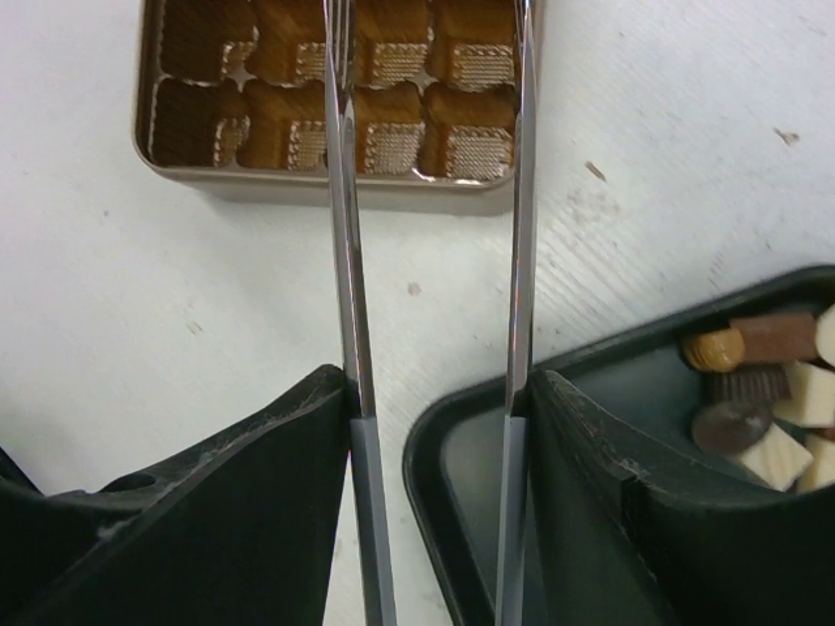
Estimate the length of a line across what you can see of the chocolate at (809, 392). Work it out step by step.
Physical size ~ 2.7 cm
Edge pixels: (802, 427), (815, 367)
Size in pixels = sqrt((815 - 802)**2 + (427 - 367)**2) = 61 px
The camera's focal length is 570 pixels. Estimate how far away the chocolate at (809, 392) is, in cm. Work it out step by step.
Distance from the camera = focal length * physical size / size in pixels = 570 * 2.7 / 61 = 25.2 cm
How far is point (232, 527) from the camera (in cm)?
6.7
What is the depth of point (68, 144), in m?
0.329
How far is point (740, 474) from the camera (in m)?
0.272
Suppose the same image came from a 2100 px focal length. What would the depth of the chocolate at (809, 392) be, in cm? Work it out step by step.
Distance from the camera = focal length * physical size / size in pixels = 2100 * 2.7 / 61 = 93.0 cm
